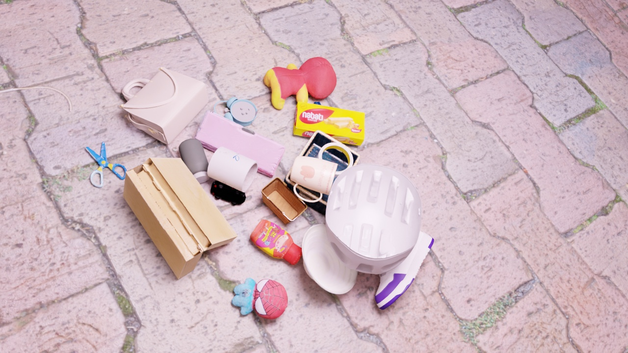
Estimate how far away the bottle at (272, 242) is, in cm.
111.2
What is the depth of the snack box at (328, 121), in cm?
128.1
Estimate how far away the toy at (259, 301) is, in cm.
104.4
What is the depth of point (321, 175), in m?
1.175
